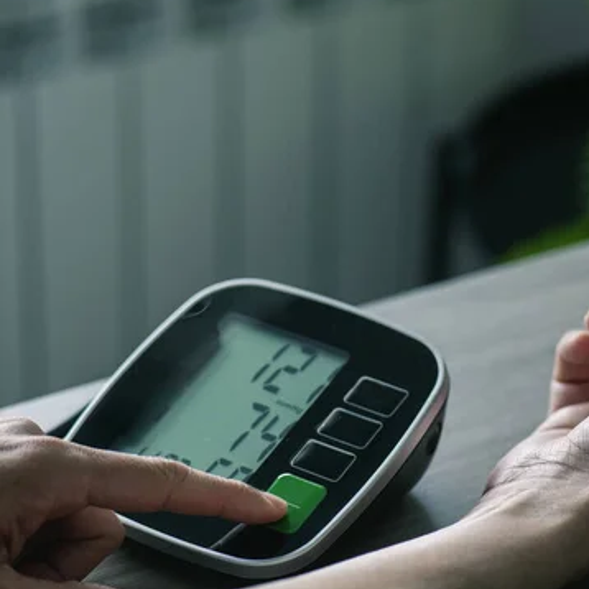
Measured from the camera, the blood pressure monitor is 83.0 cm away.
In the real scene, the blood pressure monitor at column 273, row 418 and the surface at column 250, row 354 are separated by 3.0 cm, point to point.
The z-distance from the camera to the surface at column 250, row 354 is 84.9 cm.
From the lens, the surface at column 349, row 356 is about 84.4 cm away.
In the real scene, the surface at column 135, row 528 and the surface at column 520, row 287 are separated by 23.3 cm, point to point.
